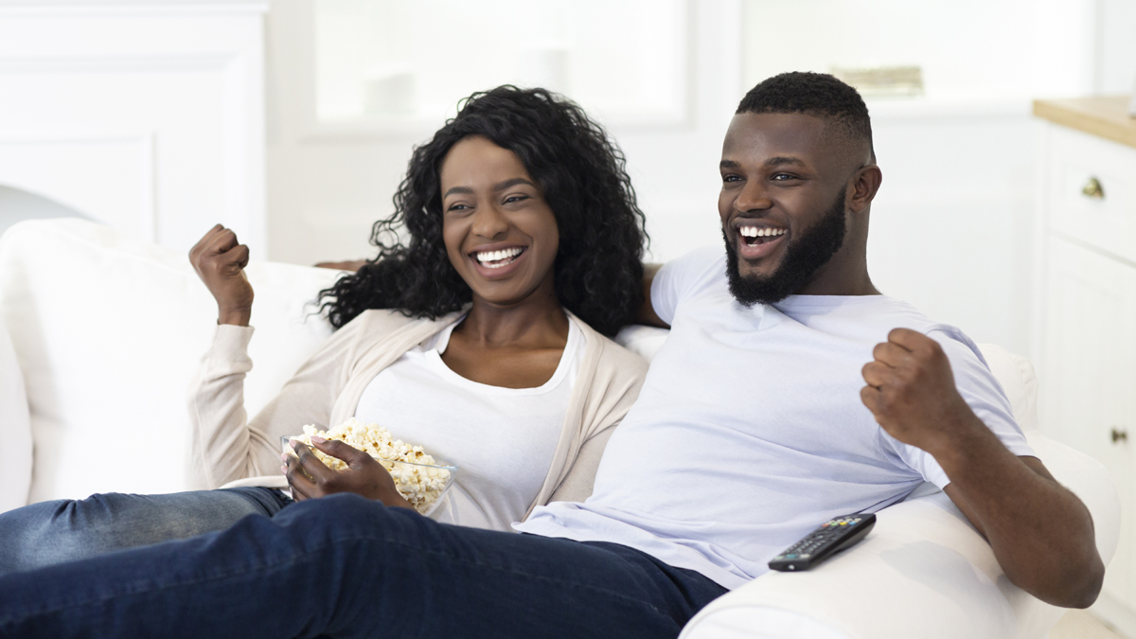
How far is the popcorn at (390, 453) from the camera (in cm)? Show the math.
Edges: (306, 424), (444, 493)
Actual size across the line of sight ≈ 17.5 cm
Apparent size = √((444 - 306)² + (493 - 424)²) = 154 px
Focal length ≈ 3560 px
Distance = focal length × actual size / apparent size = 3560 × 17.5 / 154 = 404.5 cm
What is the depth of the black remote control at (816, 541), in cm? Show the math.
Edges: (775, 569), (873, 514)
Actual size across the line of sight ≈ 12.0 cm
Apparent size = √((873 - 775)² + (569 - 514)²) = 112 px
Distance = focal length × actual size / apparent size = 3560 × 12.0 / 112 = 381.4 cm
